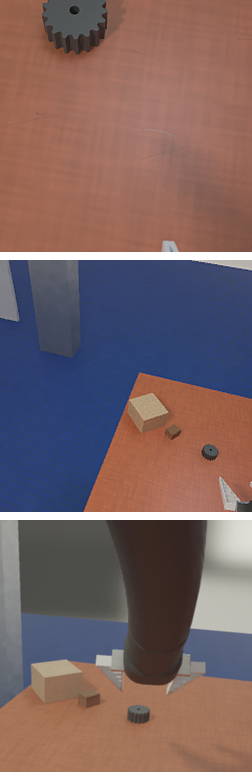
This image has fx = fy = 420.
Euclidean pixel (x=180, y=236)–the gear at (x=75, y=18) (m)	0.15
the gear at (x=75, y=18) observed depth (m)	0.27
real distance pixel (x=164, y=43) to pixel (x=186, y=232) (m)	0.12
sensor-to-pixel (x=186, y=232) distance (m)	0.25
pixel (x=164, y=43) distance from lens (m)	0.29
